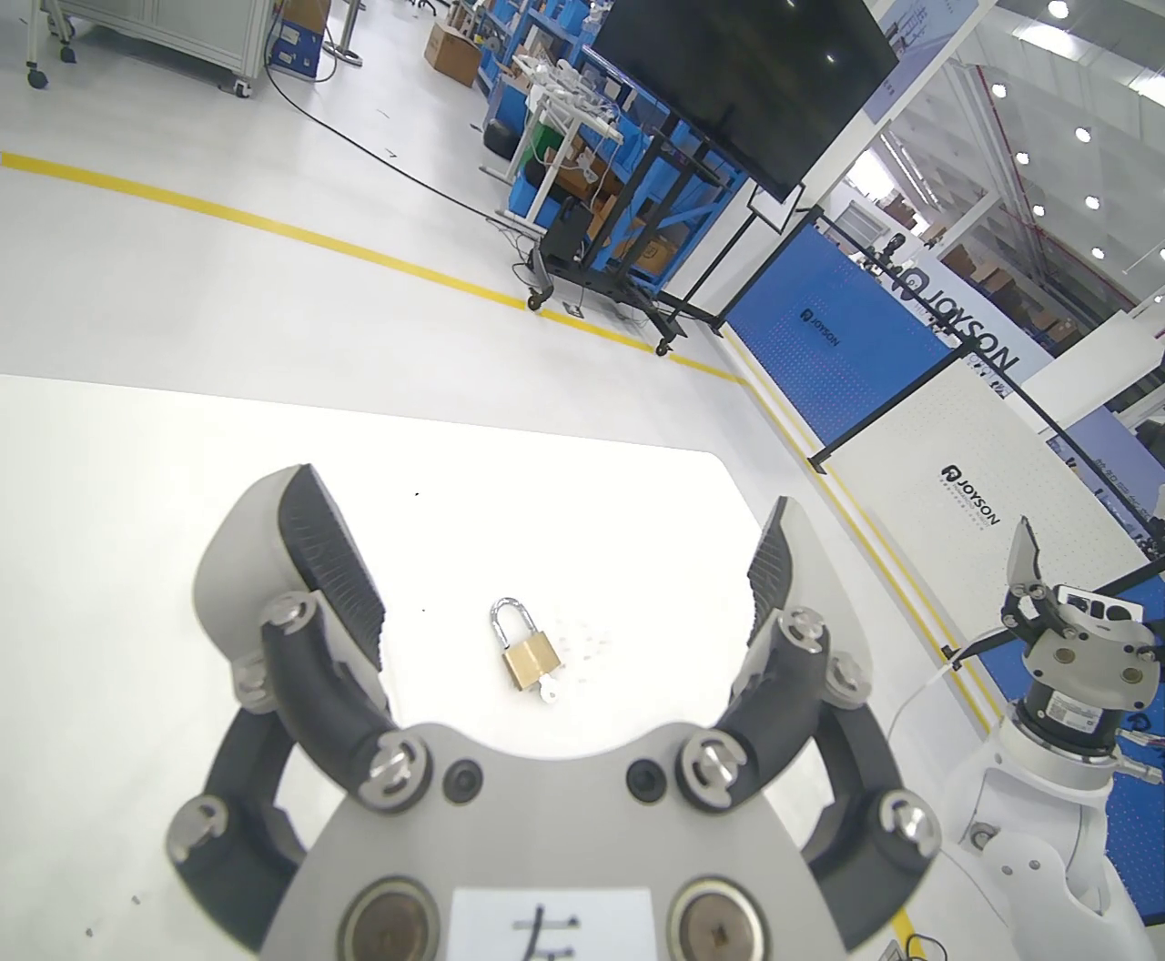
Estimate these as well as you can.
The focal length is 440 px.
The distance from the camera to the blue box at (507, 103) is 141.6 inches.
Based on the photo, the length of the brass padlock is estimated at 3.8 inches.
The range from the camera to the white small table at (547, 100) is 103.8 inches.
